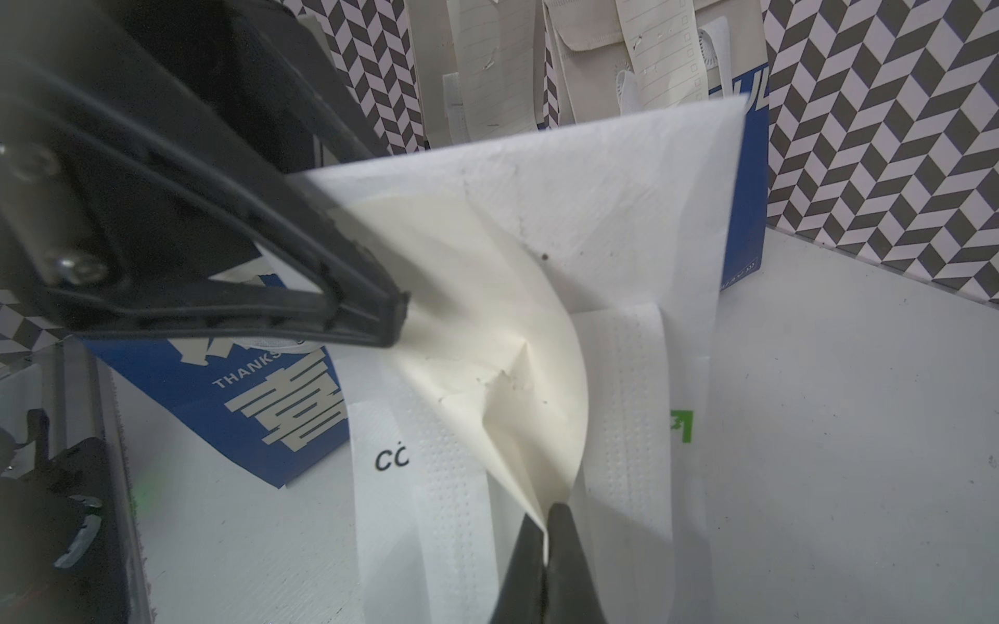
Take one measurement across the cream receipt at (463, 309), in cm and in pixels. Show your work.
True size ≈ 8.0 cm
Edge pixels: (373, 198), (582, 456)
Apparent size = √((582 − 373)² + (456 − 198)²) = 332 px
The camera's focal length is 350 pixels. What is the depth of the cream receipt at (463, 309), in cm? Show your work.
Distance from the camera = focal length × true size ÷ apparent size = 350 × 8.0 ÷ 332 = 8.4 cm
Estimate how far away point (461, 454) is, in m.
0.099
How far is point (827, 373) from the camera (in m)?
0.338
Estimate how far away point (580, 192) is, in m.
0.082
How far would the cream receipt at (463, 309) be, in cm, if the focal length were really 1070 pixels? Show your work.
Distance from the camera = focal length × true size ÷ apparent size = 1070 × 8.0 ÷ 332 = 25.8 cm
